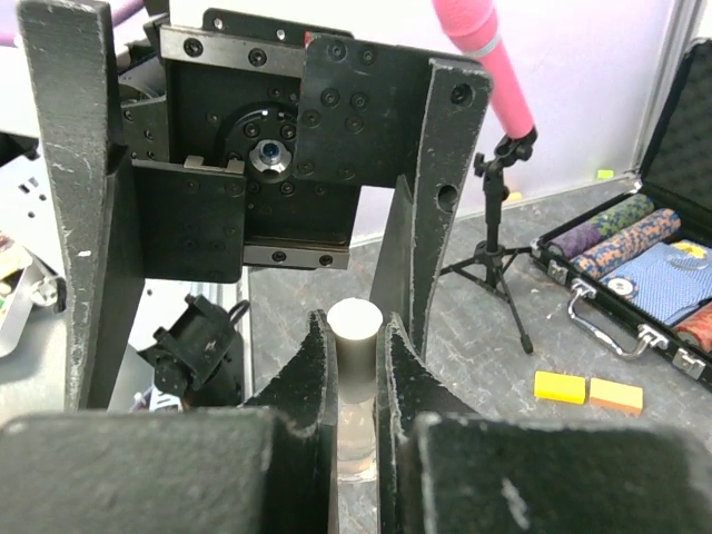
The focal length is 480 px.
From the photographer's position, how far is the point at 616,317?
1.840 ft

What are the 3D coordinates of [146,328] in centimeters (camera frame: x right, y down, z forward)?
(-20.1, 5.9, 46.4)

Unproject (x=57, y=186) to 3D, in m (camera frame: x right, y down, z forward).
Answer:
(-0.084, -0.023, 0.136)

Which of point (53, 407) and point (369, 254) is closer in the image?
point (53, 407)

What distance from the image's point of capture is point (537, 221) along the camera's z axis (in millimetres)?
739

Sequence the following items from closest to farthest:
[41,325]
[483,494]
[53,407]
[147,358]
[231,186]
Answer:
1. [483,494]
2. [231,186]
3. [147,358]
4. [53,407]
5. [41,325]

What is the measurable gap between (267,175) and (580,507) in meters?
0.174

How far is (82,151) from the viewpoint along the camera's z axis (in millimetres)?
135

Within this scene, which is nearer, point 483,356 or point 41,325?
point 483,356

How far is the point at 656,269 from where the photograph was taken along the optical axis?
1.943 ft

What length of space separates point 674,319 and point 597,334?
83 millimetres

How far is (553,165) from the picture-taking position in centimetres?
84.4

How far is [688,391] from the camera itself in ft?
1.629

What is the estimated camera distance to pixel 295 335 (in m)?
0.641

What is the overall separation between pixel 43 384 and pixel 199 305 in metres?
0.319

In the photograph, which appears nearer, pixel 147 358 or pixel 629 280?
pixel 147 358

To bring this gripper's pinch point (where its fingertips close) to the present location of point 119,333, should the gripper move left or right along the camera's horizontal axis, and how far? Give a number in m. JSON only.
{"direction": "left", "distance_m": 0.076}

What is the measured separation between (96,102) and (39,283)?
2.441 feet

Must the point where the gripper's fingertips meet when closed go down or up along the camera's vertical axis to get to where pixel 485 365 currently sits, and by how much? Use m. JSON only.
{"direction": "down", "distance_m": 0.098}

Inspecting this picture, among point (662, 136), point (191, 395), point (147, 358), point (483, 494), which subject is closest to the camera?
point (483, 494)

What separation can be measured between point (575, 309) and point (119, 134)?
22.58 inches

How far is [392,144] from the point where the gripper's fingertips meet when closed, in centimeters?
6.7

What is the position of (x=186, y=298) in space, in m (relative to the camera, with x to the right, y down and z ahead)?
(-0.169, 0.032, 0.482)

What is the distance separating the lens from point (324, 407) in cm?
7.8

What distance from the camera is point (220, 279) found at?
0.198 metres

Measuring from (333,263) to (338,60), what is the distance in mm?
85

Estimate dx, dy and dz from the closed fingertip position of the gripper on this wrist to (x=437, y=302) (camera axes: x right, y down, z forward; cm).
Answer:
(10.9, 3.0, 49.7)
